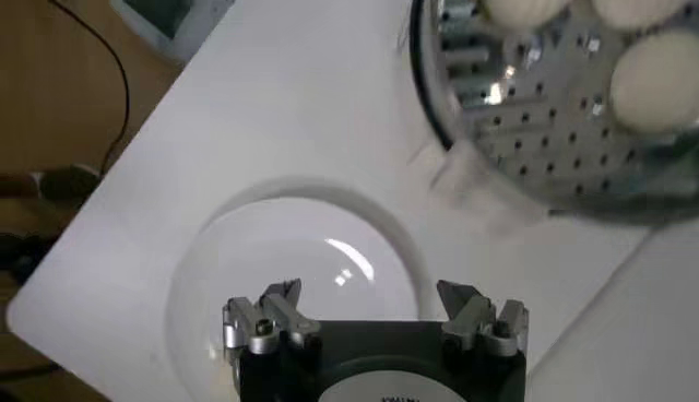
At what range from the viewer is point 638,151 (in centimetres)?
30.3

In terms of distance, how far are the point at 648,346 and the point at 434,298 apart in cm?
30.3

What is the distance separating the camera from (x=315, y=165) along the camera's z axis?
45.1cm

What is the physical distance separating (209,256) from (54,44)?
1.182 meters

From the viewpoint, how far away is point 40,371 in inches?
42.63

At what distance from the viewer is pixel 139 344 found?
463 millimetres

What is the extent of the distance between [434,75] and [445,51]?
41 mm

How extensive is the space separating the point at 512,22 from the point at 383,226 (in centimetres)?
26.3

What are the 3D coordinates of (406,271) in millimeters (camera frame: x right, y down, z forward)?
(69, 89, 465)

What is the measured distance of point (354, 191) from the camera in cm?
45.5

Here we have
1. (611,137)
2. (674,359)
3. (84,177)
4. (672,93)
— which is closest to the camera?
(672,93)

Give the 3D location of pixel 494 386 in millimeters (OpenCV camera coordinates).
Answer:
(53, 69, 135)

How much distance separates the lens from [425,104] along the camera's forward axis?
0.287 m

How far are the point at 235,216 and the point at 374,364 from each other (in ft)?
1.080

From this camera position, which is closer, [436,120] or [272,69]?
[436,120]

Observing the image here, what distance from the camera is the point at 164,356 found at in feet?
1.527

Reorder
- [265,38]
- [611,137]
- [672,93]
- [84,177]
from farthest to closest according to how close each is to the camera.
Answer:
[84,177], [265,38], [611,137], [672,93]

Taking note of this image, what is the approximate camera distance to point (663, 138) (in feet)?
0.972

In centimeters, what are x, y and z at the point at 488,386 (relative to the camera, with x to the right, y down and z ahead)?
(5.1, 6.9, 13.4)

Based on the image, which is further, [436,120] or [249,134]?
[249,134]

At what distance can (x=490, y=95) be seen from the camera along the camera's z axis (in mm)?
301

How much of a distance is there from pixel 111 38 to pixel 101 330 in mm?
1057

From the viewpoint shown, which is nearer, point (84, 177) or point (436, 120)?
point (436, 120)
